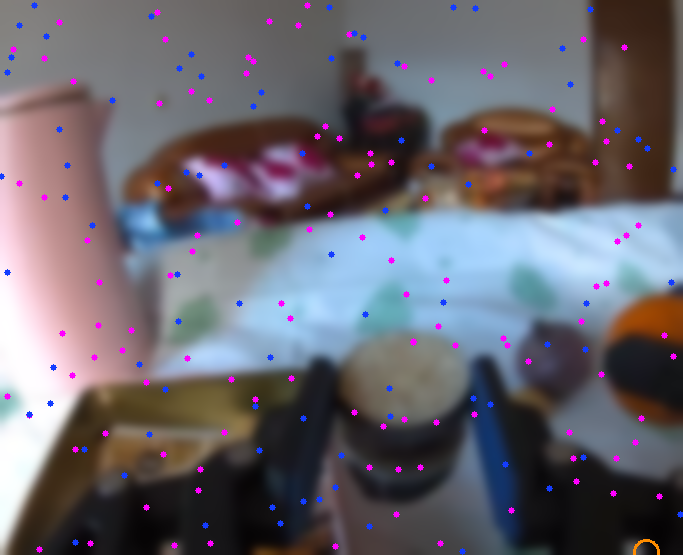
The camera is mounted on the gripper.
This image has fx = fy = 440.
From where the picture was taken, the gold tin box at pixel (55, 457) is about 0.2 metres away.
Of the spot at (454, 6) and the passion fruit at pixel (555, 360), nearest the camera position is the passion fruit at pixel (555, 360).
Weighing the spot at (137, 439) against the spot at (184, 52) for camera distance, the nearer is the spot at (137, 439).
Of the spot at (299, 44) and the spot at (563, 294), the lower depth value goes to the spot at (563, 294).
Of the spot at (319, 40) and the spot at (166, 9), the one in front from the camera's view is the spot at (166, 9).
